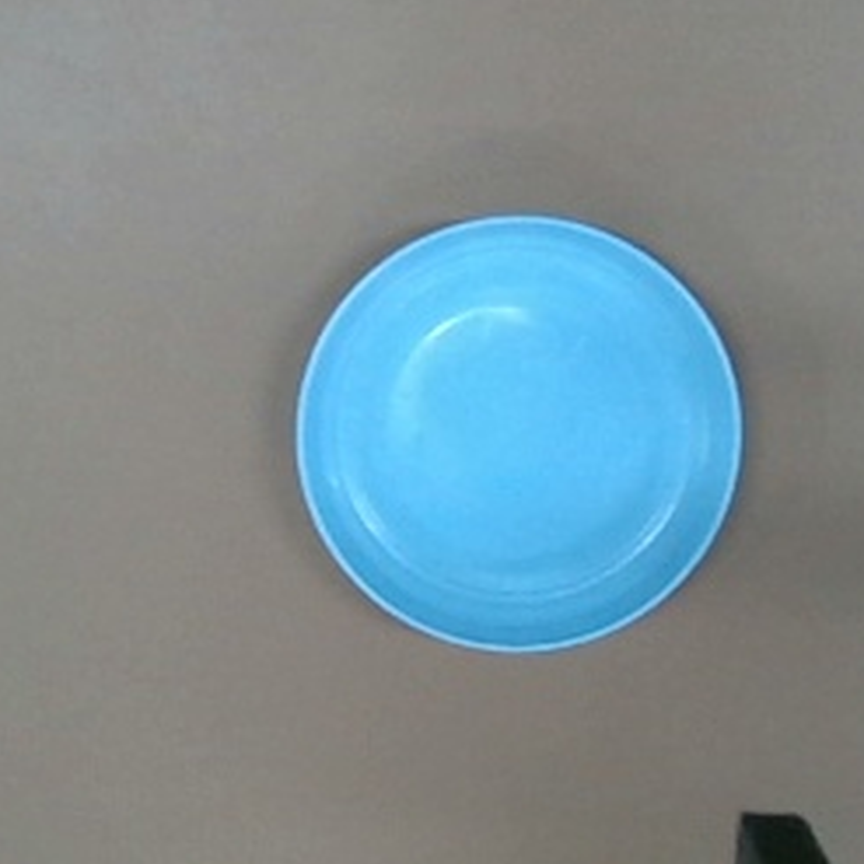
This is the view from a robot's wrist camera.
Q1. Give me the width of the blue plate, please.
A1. 7.9 inches

